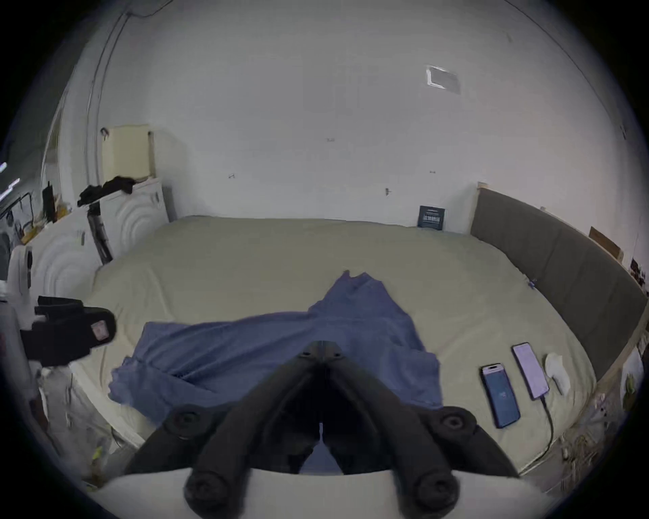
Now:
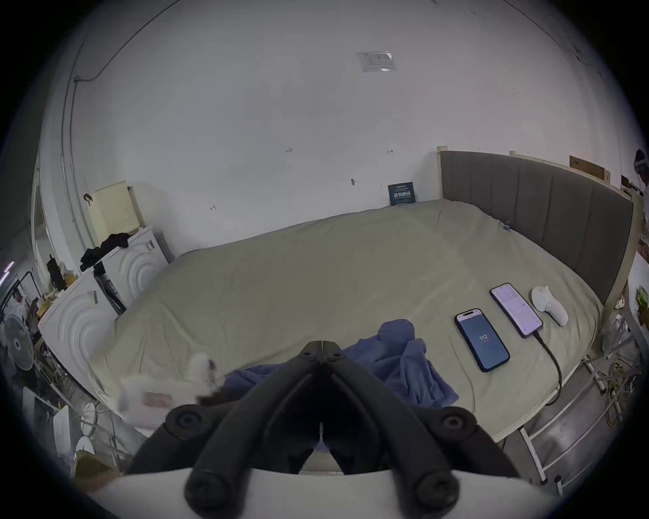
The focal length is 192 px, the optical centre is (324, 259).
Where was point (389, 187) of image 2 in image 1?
[421, 207]
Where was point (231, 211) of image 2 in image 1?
[251, 185]
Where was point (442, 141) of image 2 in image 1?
[483, 178]
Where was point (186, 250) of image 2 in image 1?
[192, 213]
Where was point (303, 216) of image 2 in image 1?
[325, 211]
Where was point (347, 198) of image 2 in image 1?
[376, 207]
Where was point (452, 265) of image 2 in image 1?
[481, 311]
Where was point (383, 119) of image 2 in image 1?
[434, 138]
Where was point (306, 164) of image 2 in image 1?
[344, 159]
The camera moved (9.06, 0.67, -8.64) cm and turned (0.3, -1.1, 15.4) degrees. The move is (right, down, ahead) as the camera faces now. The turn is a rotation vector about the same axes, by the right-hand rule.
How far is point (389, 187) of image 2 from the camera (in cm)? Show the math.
In image 1: (421, 207)
Lens distortion: too large to triangulate
Depth ~ 112.6 cm
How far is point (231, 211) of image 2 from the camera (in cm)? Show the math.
In image 1: (251, 185)
Lens distortion: too large to triangulate
Depth ~ 119.4 cm
